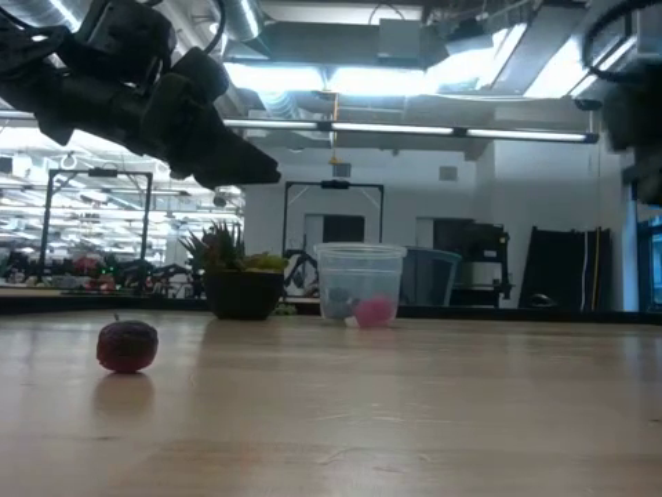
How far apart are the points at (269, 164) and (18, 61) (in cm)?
22.5
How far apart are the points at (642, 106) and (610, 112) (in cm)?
3.1
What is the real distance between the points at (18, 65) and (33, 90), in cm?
2.6
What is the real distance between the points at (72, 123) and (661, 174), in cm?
49.1
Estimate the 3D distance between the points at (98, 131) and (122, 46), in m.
0.082
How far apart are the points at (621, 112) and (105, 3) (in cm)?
46.6
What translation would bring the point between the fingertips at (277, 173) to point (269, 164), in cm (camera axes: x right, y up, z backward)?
-0.3, 0.4, 2.3
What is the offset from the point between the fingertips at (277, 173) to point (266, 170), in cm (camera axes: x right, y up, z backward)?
-0.5, -0.1, 2.4
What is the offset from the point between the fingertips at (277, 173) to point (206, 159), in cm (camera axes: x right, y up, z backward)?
-5.5, 0.5, 4.5
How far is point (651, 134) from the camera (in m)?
0.252
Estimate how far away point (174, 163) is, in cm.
43.4
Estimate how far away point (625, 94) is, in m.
0.235
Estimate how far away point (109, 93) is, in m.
0.409
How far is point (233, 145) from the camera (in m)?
0.413
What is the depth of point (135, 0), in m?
0.424
